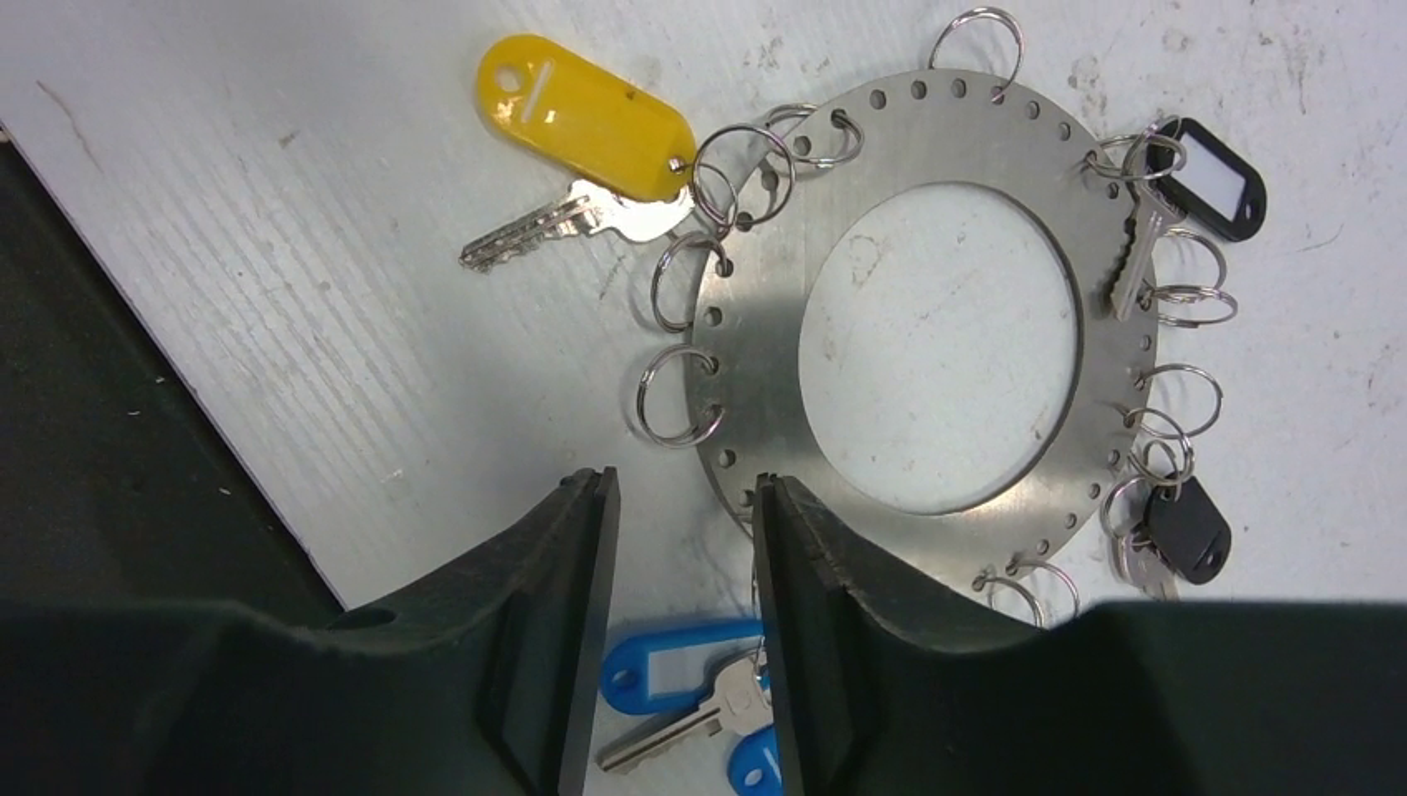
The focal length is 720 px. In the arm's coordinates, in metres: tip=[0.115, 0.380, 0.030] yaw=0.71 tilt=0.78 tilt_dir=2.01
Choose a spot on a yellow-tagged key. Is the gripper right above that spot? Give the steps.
Yellow-tagged key: pixel (555, 100)
Spot straight below the gripper: (658, 461)
Error right in the image ≈ -0.024 m
Error up in the image ≈ 0.079 m
Image right, in the arm's axes = (cos(yaw), sin(yaw)) = (cos(0.71), sin(0.71)) = (0.758, 0.652)
Image up, in the arm's axes = (-sin(yaw), cos(yaw)) = (-0.652, 0.758)
Move = error right × image right + error up × image up = -0.024 × (0.758, 0.652) + 0.079 × (-0.652, 0.758) = (-0.070, 0.044) m
Target = tip + move = (0.115, 0.380) + (-0.070, 0.044) = (0.045, 0.424) m
Distance to move = √((-0.070)² + 0.044²) = 0.083 m
Lined up (within 0.02 m)? 0.083 ≥ 0.02, so no
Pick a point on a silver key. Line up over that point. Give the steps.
Silver key: pixel (593, 211)
Spot straight below the gripper: (658, 461)
Error right in the image ≈ -0.016 m
Error up in the image ≈ 0.057 m
Image right, in the arm's axes = (cos(yaw), sin(yaw)) = (cos(0.71), sin(0.71)) = (0.758, 0.652)
Image up, in the arm's axes = (-sin(yaw), cos(yaw)) = (-0.652, 0.758)
Move = error right × image right + error up × image up = -0.016 × (0.758, 0.652) + 0.057 × (-0.652, 0.758) = (-0.049, 0.033) m
Target = tip + move = (0.115, 0.380) + (-0.049, 0.033) = (0.066, 0.413) m
Distance to move = √((-0.049)² + 0.033²) = 0.059 m
Lined up already (within 0.02 m)? 0.059 ≥ 0.02, so no
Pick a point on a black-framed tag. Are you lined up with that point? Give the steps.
Black-framed tag: pixel (1213, 189)
Spot straight below the gripper: (658, 461)
Error right in the image ≈ 0.161 m
Error up in the image ≈ 0.071 m
Image right, in the arm's axes = (cos(yaw), sin(yaw)) = (cos(0.71), sin(0.71)) = (0.758, 0.652)
Image up, in the arm's axes = (-sin(yaw), cos(yaw)) = (-0.652, 0.758)
Move = error right × image right + error up × image up = 0.161 × (0.758, 0.652) + 0.071 × (-0.652, 0.758) = (0.076, 0.159) m
Target = tip + move = (0.115, 0.380) + (0.076, 0.159) = (0.191, 0.539) m
Distance to move = √(0.076² + 0.159²) = 0.176 m
Lined up (within 0.02 m)? 0.176 ≥ 0.02, so no
